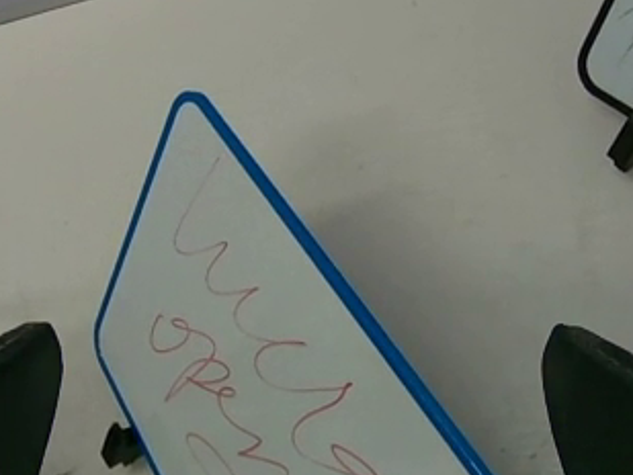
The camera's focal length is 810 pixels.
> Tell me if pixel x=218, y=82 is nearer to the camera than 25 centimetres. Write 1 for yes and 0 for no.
0
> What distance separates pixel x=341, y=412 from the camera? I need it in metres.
0.340
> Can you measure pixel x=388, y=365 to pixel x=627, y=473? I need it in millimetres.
208
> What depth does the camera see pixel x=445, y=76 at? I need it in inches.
21.2
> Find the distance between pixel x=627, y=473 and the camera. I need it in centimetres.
10.9
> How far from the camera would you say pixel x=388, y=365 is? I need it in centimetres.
31.6
